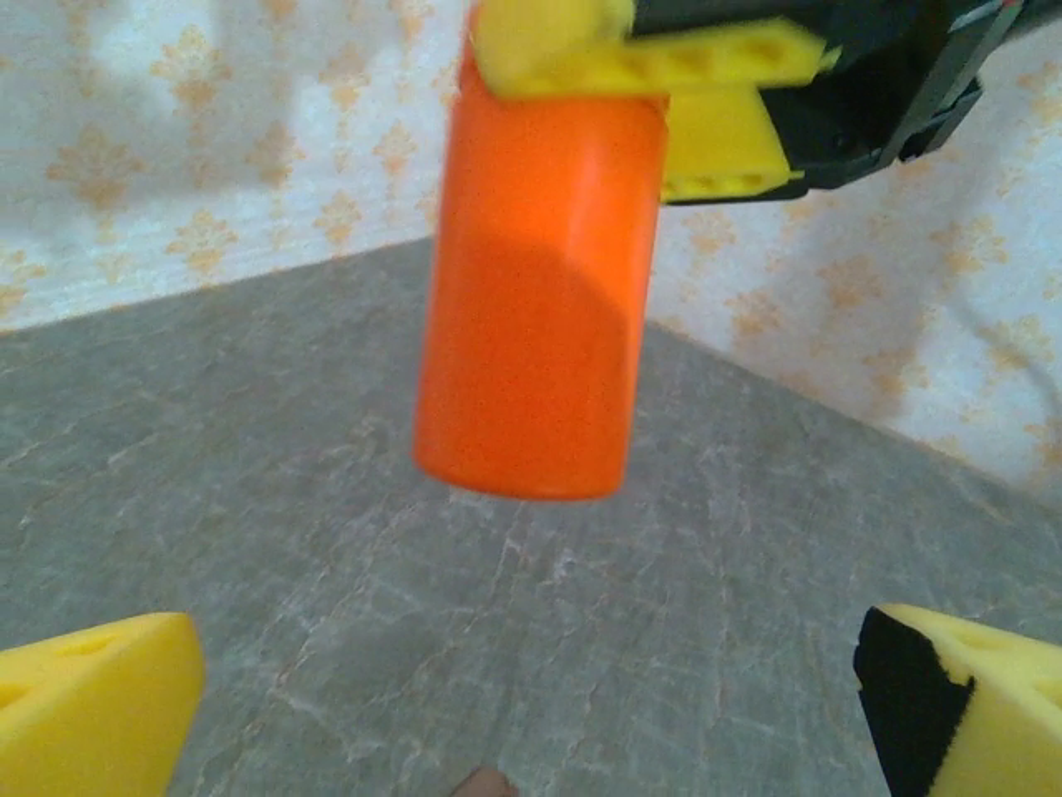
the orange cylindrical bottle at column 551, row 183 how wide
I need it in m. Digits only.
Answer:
0.047
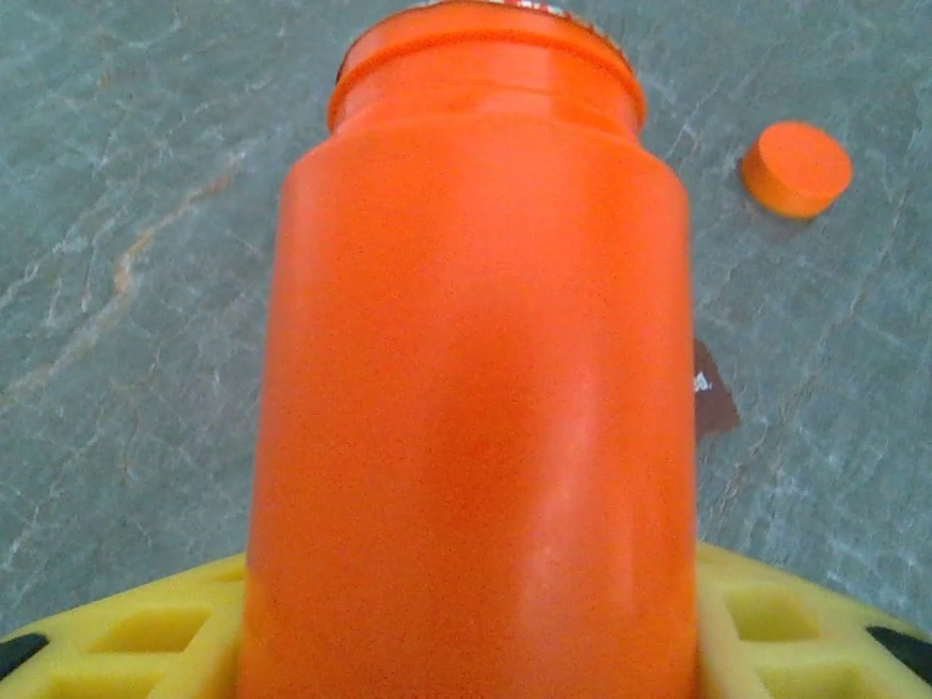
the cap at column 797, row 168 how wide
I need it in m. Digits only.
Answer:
0.049
